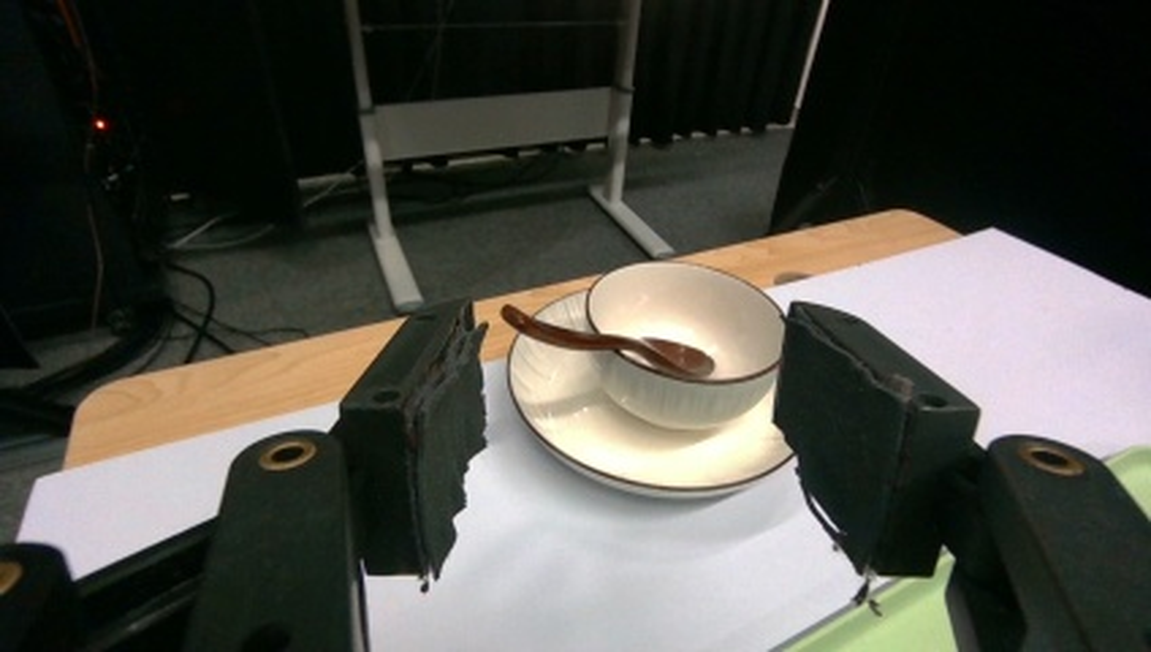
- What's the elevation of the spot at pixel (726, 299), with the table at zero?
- 64 mm
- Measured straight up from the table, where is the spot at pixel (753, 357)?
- 50 mm
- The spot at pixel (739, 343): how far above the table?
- 49 mm
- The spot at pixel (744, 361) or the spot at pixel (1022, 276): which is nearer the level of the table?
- The spot at pixel (1022, 276)
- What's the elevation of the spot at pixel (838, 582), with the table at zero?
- 0 mm
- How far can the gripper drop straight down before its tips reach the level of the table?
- 187 mm
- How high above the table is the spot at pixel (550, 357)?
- 18 mm
